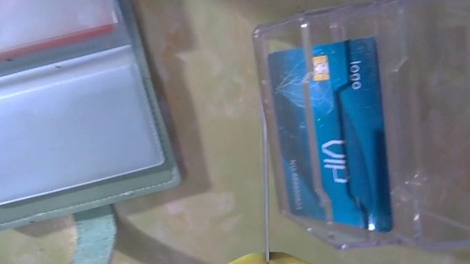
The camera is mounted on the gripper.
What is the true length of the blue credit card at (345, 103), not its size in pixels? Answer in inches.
3.3 inches.
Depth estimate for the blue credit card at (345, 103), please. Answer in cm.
15.3 centimeters.
